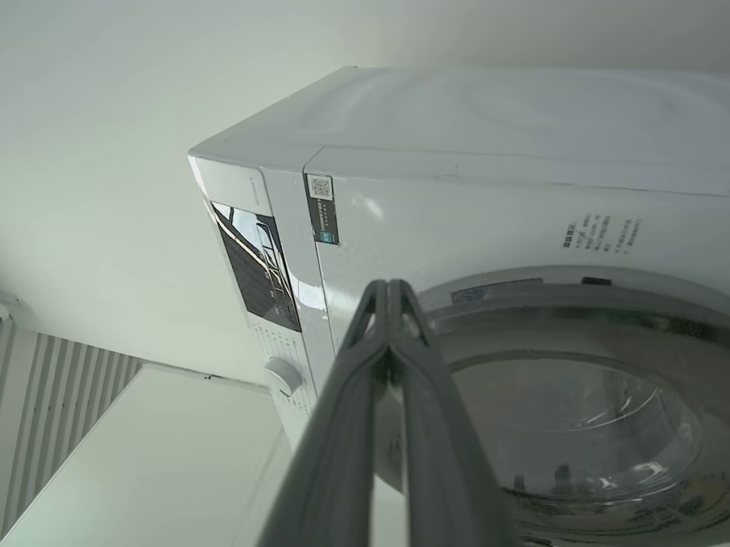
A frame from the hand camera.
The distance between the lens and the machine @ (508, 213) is 27.4 cm.
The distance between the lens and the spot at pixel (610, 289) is 25.7 cm.
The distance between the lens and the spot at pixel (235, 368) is 168.6 cm.
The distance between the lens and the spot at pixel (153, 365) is 183.2 cm.
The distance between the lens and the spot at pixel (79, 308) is 172.9 cm.
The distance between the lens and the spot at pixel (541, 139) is 33.0 cm.
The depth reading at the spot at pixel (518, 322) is 28.1 cm.
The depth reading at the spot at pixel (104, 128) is 105.8 cm.
